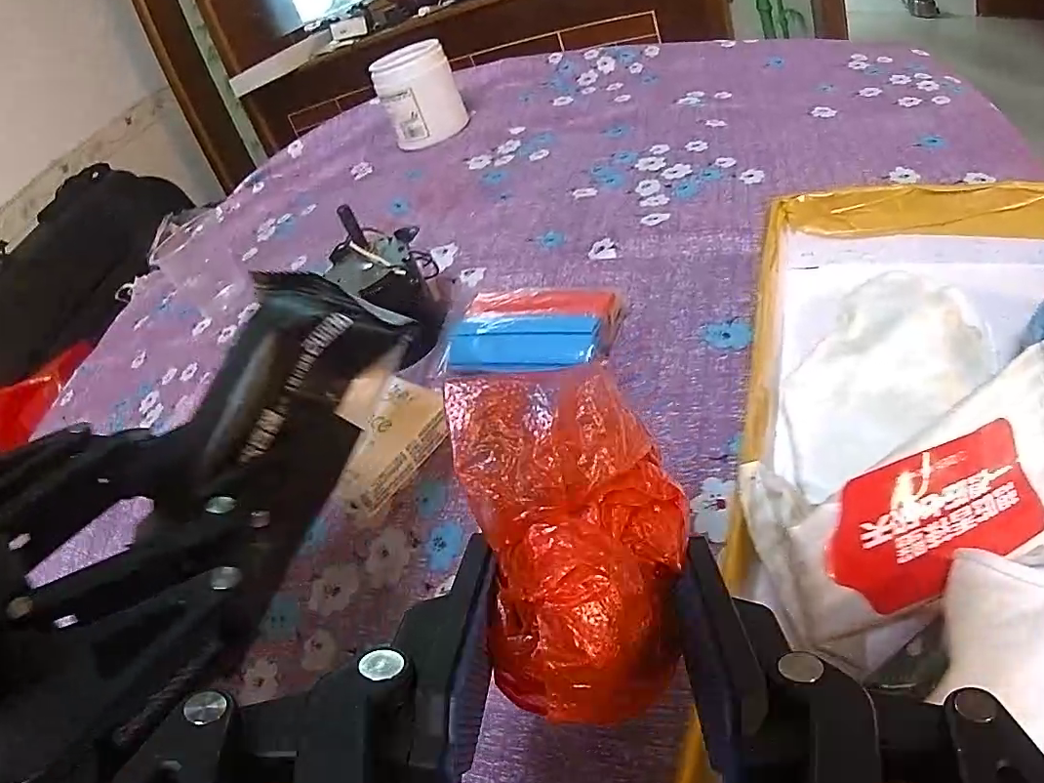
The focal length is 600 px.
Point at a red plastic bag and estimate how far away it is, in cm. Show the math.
Location: (572, 497)
Endpoints: (499, 557), (687, 522)
Apparent size = sqrt((687 - 499)**2 + (557 - 522)**2) = 191 px
True size ~ 3.7 cm
Depth = focal length * true size / apparent size = 600 * 3.7 / 191 = 11.6 cm
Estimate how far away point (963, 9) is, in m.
3.097
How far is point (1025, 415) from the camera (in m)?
0.151
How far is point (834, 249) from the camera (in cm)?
27.8
